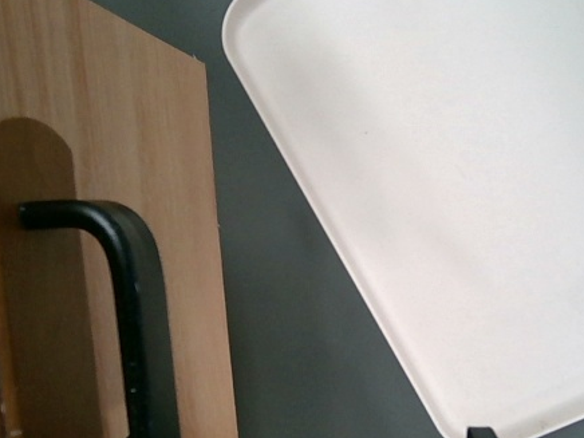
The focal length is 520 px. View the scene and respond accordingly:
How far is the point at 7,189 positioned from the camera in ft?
0.456

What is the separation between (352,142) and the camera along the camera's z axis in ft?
1.257

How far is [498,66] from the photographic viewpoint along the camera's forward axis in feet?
1.134

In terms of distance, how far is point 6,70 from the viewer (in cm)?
15.3

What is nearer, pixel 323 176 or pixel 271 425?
pixel 323 176

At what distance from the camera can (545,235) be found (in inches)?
13.30

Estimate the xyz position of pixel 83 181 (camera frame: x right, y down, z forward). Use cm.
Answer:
(-6.7, -1.2, 17.4)

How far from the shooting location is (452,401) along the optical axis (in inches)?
14.32

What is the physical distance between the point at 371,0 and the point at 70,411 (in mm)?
333

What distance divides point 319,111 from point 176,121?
0.580ft

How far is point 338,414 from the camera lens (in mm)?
397

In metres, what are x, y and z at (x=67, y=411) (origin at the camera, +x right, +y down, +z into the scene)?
(-0.061, 0.053, 0.143)

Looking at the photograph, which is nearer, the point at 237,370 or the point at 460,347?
the point at 460,347

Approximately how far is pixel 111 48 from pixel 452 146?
239 mm

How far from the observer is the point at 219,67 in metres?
0.420

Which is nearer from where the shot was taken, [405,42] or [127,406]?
[127,406]

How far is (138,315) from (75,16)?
0.369 feet

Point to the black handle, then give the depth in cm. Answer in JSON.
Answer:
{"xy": [134, 342], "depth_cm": 12.2}
